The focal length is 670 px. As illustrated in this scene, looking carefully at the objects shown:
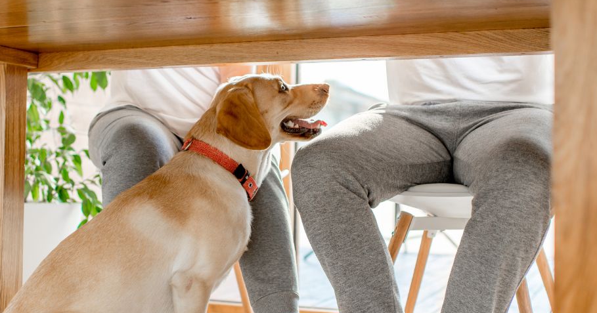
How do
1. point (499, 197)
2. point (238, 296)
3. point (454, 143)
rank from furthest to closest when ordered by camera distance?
point (238, 296) → point (454, 143) → point (499, 197)

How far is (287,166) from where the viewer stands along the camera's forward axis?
2923 mm

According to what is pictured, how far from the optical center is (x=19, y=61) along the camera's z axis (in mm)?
1714

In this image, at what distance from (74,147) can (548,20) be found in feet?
9.07

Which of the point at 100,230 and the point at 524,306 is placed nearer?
the point at 100,230

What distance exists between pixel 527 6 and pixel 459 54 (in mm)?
273

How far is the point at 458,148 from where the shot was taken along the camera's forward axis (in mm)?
1644

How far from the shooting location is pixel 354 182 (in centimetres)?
145

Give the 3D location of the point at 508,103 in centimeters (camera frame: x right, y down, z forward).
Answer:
(53, -14, 173)

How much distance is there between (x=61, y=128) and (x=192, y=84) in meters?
1.06

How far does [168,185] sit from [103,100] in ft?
7.97

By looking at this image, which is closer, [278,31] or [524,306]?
[278,31]

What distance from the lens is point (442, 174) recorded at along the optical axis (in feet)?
5.56

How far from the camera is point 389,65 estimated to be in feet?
6.50

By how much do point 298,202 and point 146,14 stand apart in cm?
52

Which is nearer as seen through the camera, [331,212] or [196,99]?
[331,212]

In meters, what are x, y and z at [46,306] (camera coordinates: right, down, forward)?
(-0.49, 0.29, 1.27)

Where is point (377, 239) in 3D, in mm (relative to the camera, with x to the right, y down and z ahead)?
(163, 173, 1396)

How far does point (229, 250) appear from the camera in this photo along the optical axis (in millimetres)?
1465

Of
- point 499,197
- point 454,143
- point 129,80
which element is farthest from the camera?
point 129,80

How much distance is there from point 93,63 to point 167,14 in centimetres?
54

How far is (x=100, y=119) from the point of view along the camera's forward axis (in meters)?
1.92

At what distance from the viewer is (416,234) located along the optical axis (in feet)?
12.7
